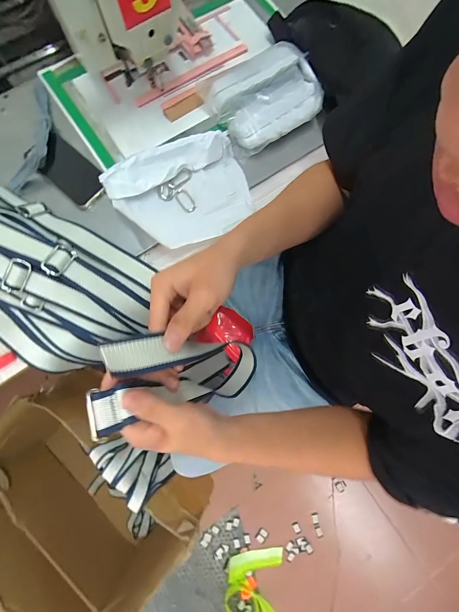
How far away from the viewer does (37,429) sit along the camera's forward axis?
1.13 m

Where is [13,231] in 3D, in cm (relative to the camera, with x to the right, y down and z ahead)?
(-29.5, -10.1, 39.2)

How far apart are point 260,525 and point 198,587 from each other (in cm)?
29.3

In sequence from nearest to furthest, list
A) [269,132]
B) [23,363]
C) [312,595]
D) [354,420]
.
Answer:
[354,420] → [23,363] → [269,132] → [312,595]

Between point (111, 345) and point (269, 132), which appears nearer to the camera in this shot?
point (111, 345)

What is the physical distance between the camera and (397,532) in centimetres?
104.3

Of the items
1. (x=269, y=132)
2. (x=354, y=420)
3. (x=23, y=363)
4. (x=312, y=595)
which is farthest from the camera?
(x=312, y=595)

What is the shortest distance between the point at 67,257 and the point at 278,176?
1.202ft

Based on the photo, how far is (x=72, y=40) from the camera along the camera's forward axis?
351 mm

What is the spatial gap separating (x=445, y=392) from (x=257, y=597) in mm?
1207

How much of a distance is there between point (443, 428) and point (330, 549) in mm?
1122

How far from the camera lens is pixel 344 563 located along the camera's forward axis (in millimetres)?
1025

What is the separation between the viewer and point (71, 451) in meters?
1.17

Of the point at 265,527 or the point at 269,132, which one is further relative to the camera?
the point at 265,527

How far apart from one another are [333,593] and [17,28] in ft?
5.81

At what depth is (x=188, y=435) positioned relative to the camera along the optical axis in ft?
0.93

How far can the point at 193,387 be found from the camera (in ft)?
1.22

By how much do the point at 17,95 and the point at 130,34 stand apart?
0.27m

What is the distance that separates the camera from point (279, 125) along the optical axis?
0.48 m

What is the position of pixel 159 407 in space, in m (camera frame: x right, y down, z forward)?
(-0.065, 0.094, 0.267)

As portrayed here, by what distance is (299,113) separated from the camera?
48.6 cm

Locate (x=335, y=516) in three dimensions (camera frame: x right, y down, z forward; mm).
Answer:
(394, 785, 1066)

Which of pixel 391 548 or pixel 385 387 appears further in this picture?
pixel 391 548
